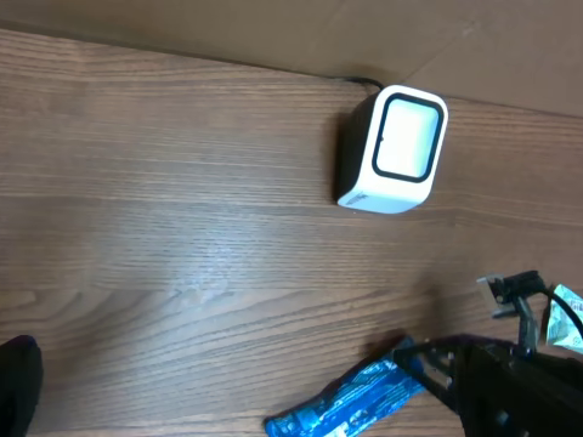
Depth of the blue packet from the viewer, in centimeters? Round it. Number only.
42

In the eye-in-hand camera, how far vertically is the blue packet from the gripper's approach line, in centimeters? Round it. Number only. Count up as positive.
-28

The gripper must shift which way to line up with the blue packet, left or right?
right

